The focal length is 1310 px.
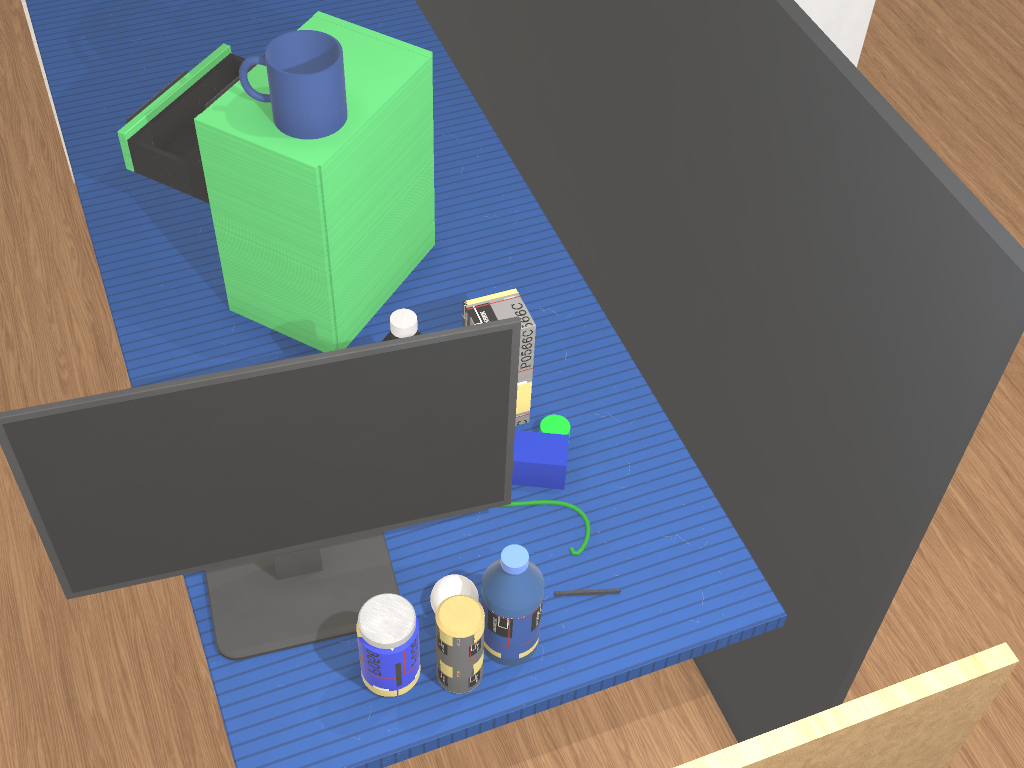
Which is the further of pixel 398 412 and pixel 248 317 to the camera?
pixel 248 317

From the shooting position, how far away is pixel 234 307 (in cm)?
185.4

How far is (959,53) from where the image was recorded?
11.650 ft

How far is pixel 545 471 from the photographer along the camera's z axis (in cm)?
165.3

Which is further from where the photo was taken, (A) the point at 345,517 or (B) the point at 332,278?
(B) the point at 332,278

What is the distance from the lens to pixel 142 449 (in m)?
1.307

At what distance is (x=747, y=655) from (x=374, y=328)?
799 millimetres

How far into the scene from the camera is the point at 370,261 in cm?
178.6

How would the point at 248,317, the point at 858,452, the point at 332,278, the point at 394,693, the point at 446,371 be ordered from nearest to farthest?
1. the point at 446,371
2. the point at 394,693
3. the point at 858,452
4. the point at 332,278
5. the point at 248,317

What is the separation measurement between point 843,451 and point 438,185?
0.792 meters

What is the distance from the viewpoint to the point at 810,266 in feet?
5.151

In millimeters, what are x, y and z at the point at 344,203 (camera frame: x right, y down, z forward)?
(-212, -228, 1651)

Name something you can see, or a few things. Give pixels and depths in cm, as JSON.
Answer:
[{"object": "monitor", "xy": [272, 477], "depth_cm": 139.9}]

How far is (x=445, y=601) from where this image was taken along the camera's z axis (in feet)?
4.628

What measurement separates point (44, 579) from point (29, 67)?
1.585m

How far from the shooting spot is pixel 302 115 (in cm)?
156.2

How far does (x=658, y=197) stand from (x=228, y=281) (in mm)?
637

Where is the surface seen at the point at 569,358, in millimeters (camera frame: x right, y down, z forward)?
(80, -36, 1826)
